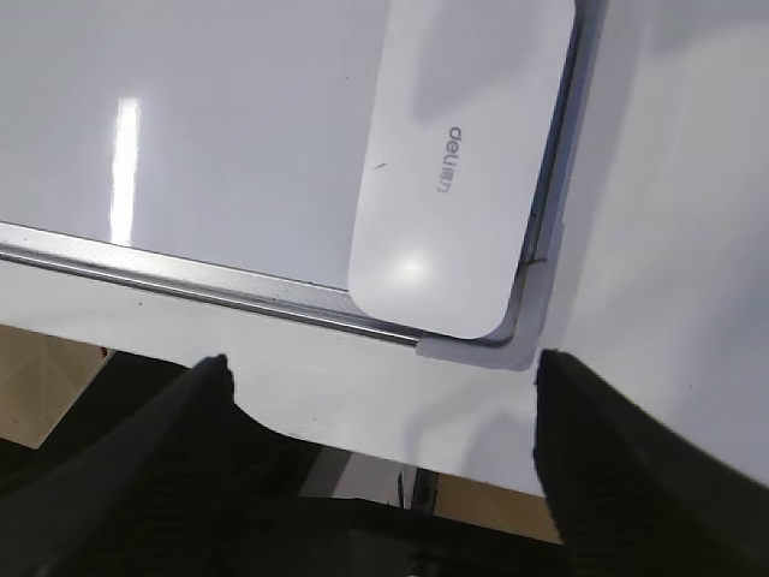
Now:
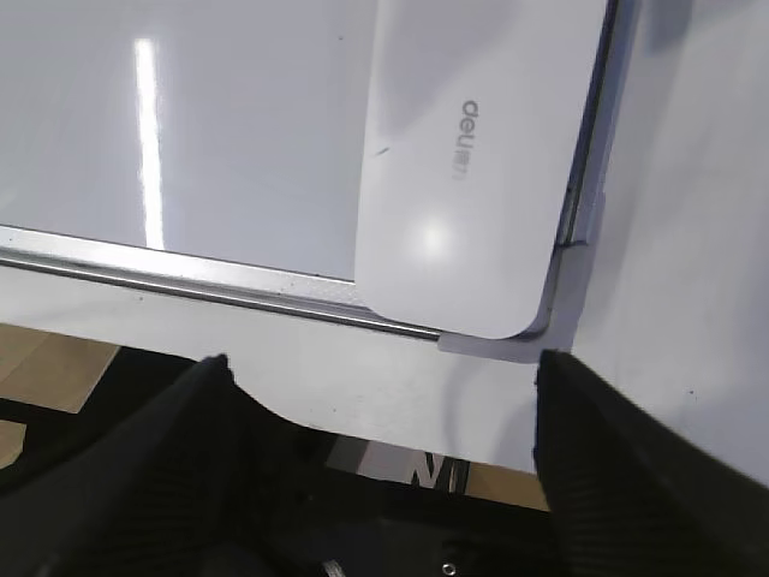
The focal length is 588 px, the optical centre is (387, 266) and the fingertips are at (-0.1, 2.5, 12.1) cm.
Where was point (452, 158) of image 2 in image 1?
[439, 174]
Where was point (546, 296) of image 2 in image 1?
[512, 304]
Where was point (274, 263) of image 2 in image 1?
[270, 271]
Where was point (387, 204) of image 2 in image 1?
[381, 211]
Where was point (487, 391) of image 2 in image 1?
[463, 399]
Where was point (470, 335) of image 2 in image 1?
[447, 336]
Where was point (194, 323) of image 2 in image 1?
[193, 328]
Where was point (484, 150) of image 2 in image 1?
[467, 169]
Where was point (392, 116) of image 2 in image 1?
[391, 134]
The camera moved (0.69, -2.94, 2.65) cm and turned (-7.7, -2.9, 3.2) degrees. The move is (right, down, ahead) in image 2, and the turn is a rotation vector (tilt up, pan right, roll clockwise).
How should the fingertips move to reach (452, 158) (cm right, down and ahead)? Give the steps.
In image 1: (439, 174)
Lens distortion: small
Without the rotation = (439, 174) rotated by (7.7, 2.9, -3.2) degrees = (464, 86)
Disparity in y = 86 - 158 = -72 px
Pixels from centre = 86 - 266 = -180 px
Depth = (focal length * move down - pixels from centre * move ahead) / disparity = (588 * (-2.94) - (-180) * 2.65) / (-72) = (-1728.72 - (-477)) / (-72) = -1251.72 / (-72) = 17.4 cm
Right of the camera = (x - centre x) * depth / focal length = (452 - 387) * 17.4 / 588 = 1.9 cm
Down from the camera = (y - centre y) * depth / focal length = (158 - 266) * 17.4 / 588 = -3.2 cm
From the fingertips = (right, down, depth) - fingertips = (1.9, -3.2, 17.4) - (-0.1, 2.5, 12.1) = (2.0, -5.7, 5.3) cm
Between the fingers? no
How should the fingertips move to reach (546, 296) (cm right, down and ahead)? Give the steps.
In image 1: (512, 304)
Lens distortion: small
Without the rotation = (512, 304) rotated by (7.7, 2.9, -3.2) degrees = (543, 217)
Disparity in y = 217 - 296 = -79 px
Pixels from centre = 217 - 266 = -49 px
Depth = (focal length * move down - pixels from centre * move ahead) / disparity = (588 * (-2.94) - (-49) * 2.65) / (-79) = (-1728.72 - (-129.85)) / (-79) = -1598.87 / (-79) = 20.2 cm
Right of the camera = (x - centre x) * depth / focal length = (546 - 387) * 20.2 / 588 = 5.5 cm
Down from the camera = (y - centre y) * depth / focal length = (296 - 266) * 20.2 / 588 = 1.0 cm
From the fingertips = (right, down, depth) - fingertips = (5.5, 1.0, 20.2) - (-0.1, 2.5, 12.1) = (5.6, -1.5, 8.1) cm
Between the fingers? no
